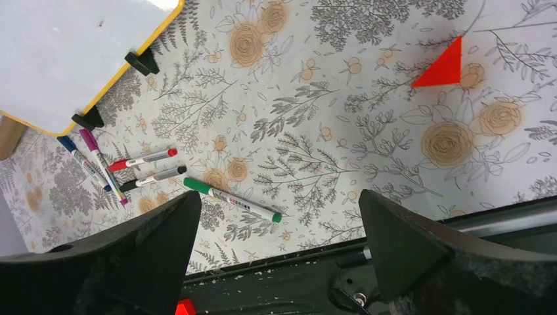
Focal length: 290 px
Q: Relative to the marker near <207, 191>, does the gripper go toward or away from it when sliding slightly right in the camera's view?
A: away from
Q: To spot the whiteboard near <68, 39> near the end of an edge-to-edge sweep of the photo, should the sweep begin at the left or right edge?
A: right
